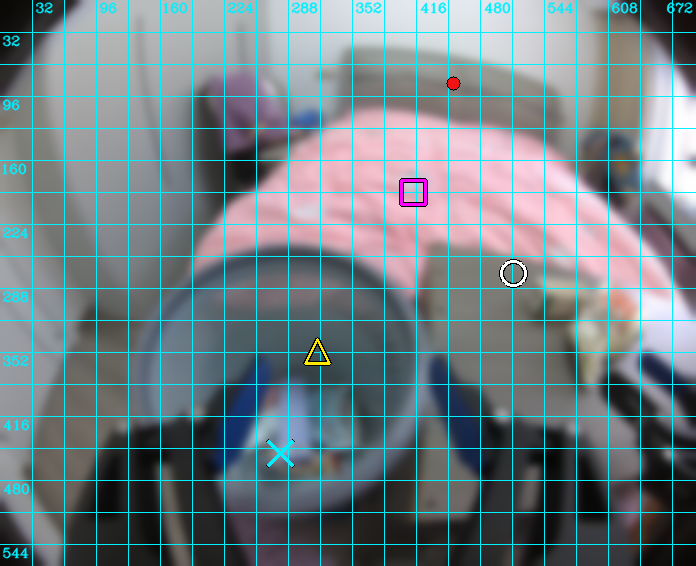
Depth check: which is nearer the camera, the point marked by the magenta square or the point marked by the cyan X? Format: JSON {"estimate": "point marked by the cyan X"}
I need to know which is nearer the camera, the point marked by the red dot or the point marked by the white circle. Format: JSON {"estimate": "point marked by the white circle"}
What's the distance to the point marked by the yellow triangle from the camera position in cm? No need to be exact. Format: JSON {"estimate_cm": 39}
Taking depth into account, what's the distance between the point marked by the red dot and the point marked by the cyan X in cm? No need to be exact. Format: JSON {"estimate_cm": 239}
